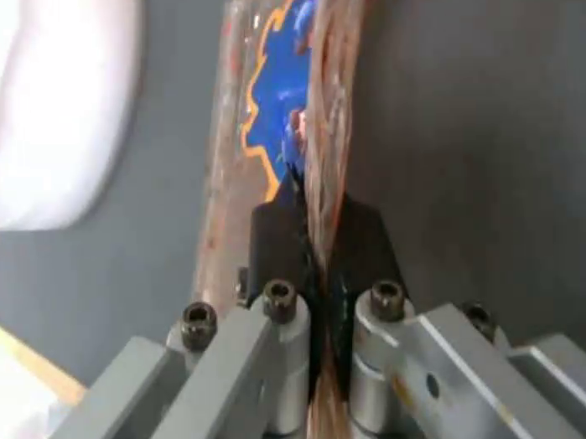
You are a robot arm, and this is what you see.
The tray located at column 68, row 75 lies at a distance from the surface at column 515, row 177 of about 233 mm.
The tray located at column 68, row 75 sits 232 mm from the camera.
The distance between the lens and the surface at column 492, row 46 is 142 mm.
